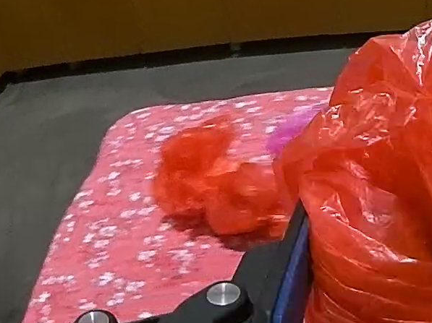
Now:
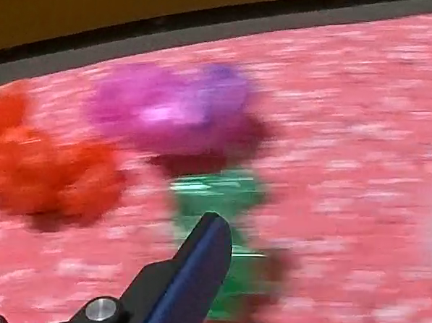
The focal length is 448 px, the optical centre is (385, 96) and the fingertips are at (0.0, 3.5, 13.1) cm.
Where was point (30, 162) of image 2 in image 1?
[245, 190]
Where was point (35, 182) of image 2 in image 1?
[242, 207]
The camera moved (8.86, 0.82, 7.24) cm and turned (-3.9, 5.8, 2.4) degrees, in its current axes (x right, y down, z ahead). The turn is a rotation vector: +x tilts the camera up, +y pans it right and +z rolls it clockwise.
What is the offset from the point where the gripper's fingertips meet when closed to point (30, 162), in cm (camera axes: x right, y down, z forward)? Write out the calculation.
Same point in image 1: (245, 190)
Lens distortion: too large to triangulate
Depth ≈ 19.8 cm
Right of the camera ≈ -20.7 cm
Down from the camera ≈ 3.9 cm
From the fingertips = (right, down, depth) - fingertips = (-20.7, 3.9, 19.8) - (0.0, 3.5, 13.1) = (-20.7, 0.4, 6.7) cm
Between the fingers? no
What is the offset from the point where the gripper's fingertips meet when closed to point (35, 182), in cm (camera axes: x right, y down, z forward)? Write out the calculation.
Same point in image 1: (242, 207)
Lens distortion: too large to triangulate
Depth ≈ 20.1 cm
Right of the camera ≈ -20.7 cm
Down from the camera ≈ 5.1 cm
From the fingertips = (right, down, depth) - fingertips = (-20.7, 5.1, 20.1) - (0.0, 3.5, 13.1) = (-20.7, 1.6, 7.0) cm
Between the fingers? no
